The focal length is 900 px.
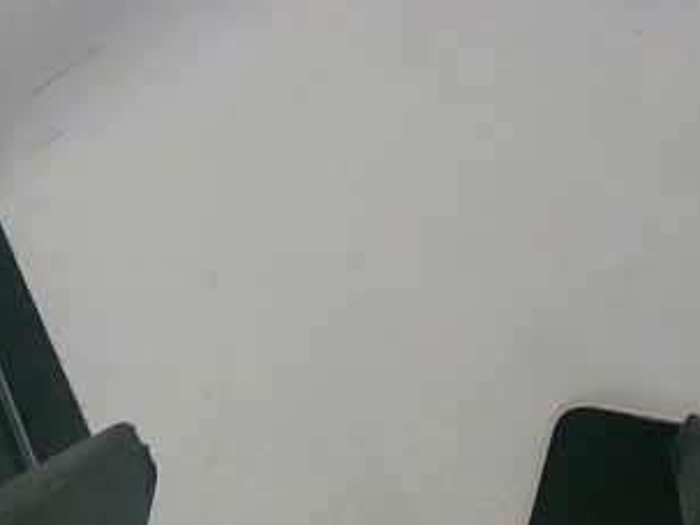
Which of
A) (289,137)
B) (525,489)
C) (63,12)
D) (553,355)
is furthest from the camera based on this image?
(63,12)

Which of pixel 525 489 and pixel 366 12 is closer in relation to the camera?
pixel 525 489

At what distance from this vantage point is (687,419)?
29.8 cm

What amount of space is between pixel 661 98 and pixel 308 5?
197 mm

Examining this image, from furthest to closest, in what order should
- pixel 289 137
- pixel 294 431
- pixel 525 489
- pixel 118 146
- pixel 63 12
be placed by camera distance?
pixel 63 12, pixel 118 146, pixel 289 137, pixel 294 431, pixel 525 489

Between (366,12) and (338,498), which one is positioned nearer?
(338,498)

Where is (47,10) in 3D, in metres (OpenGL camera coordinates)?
(-0.180, 0.149, -0.567)

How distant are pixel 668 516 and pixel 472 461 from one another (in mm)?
77

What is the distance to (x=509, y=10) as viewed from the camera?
0.435 m

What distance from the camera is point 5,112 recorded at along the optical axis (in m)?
0.537

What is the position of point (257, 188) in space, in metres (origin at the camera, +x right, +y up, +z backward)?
(-0.043, 0.034, -0.440)

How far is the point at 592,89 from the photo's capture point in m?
0.397

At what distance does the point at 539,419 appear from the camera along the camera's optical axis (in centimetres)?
33.4

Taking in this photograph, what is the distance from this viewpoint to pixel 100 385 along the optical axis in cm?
41.9

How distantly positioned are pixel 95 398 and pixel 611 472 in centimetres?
23.5

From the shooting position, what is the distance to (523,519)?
31.8cm

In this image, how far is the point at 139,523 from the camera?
143 mm

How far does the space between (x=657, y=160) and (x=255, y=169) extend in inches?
7.44

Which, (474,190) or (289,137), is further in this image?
(289,137)

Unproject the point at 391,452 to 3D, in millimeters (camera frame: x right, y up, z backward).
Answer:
(17, -75, -350)

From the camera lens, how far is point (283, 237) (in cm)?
42.0

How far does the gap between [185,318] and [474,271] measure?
136 millimetres

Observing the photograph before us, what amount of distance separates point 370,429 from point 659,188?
15.3 cm
